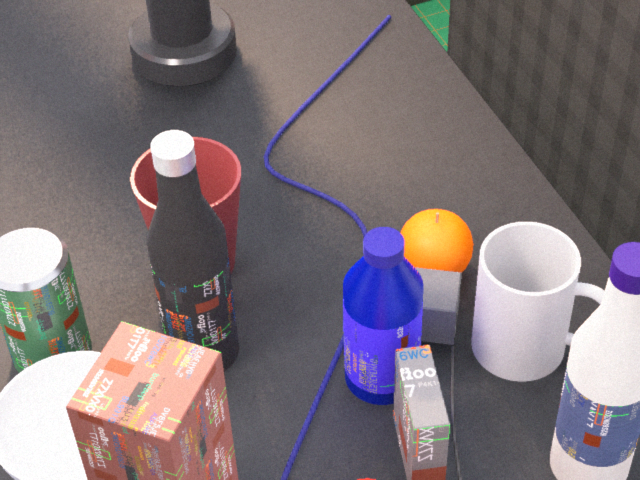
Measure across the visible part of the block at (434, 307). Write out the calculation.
Actual span ≈ 5.9 cm
Opposite edges: (432, 341), (438, 270)
Span in the image = √((438 − 432)² + (341 − 270)²) = 71 px
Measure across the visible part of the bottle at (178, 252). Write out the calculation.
Actual span ≈ 5.7 cm
Opposite edges: (149, 256), (226, 247)
Span in the image = √((226 − 149)² + (256 − 247)²) = 78 px
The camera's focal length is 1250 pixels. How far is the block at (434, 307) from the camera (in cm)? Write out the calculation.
Depth = focal length × actual span / span in the image = 1250 × 5.9 / 71 = 103.9 cm
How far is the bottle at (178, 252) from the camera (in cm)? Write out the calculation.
Depth = focal length × actual span / span in the image = 1250 × 5.7 / 78 = 91.3 cm
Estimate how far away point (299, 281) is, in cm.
109.2
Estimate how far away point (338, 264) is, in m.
1.10
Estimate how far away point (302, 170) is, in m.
1.19
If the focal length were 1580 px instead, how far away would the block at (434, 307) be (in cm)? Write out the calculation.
Depth = focal length × actual span / span in the image = 1580 × 5.9 / 71 = 131.3 cm
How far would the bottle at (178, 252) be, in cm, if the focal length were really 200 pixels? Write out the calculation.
Depth = focal length × actual span / span in the image = 200 × 5.7 / 78 = 14.6 cm
